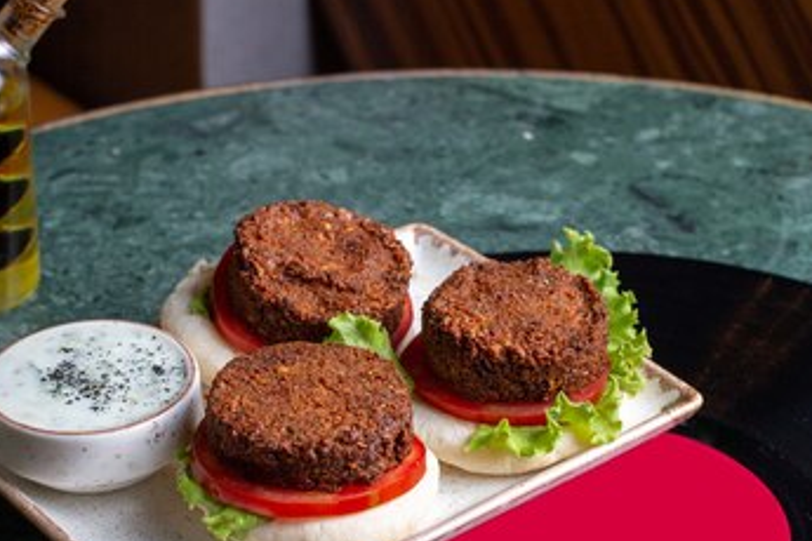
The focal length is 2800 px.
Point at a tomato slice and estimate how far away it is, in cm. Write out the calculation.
Position in the image: (302, 497)
Edges: (196, 478), (410, 488)
Apparent span = sqrt((410 - 196)^2 + (488 - 478)^2) = 214 px
Actual span: about 5.8 cm
Distance from the camera = focal length * actual span / apparent span = 2800 * 5.8 / 214 = 75.9 cm
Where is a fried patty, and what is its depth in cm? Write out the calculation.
Position in the image: (309, 415)
Edges: (205, 412), (410, 419)
Apparent span = sqrt((410 - 205)^2 + (419 - 412)^2) = 205 px
Actual span: about 5.6 cm
Distance from the camera = focal length * actual span / apparent span = 2800 * 5.6 / 205 = 76.5 cm
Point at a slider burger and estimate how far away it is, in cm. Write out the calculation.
Position in the image: (309, 457)
Edges: (196, 436), (436, 478)
Apparent span = sqrt((436 - 196)^2 + (478 - 436)^2) = 244 px
Actual span: about 6.6 cm
Distance from the camera = focal length * actual span / apparent span = 2800 * 6.6 / 244 = 75.7 cm
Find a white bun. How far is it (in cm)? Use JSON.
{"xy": [344, 530], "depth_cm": 75.1}
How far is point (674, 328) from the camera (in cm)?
89.9
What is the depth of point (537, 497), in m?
0.81
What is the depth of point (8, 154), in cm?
90.1
